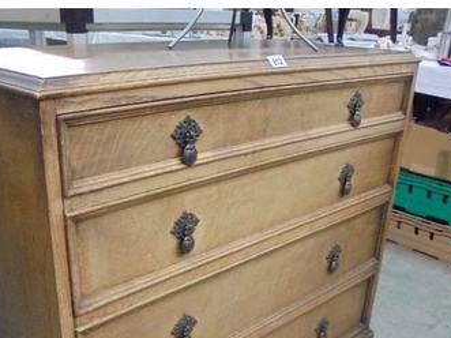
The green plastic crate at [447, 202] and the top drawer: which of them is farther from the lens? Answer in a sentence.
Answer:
In terms of distance to the camera, between the green plastic crate at [447, 202] and the top drawer the larger belongs to the green plastic crate.
